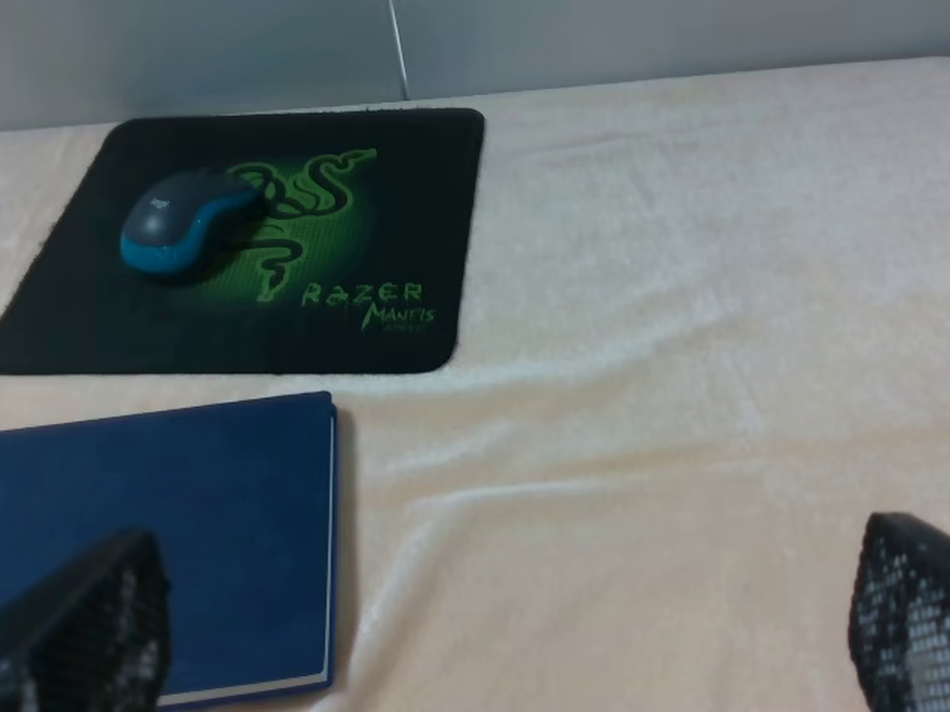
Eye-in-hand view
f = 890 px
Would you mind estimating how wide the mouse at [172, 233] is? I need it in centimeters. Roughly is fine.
6 cm
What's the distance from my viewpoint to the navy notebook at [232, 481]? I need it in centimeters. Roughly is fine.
43 cm
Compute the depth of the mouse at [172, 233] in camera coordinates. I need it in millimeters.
547 mm
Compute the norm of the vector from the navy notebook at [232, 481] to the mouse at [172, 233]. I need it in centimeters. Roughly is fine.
19 cm
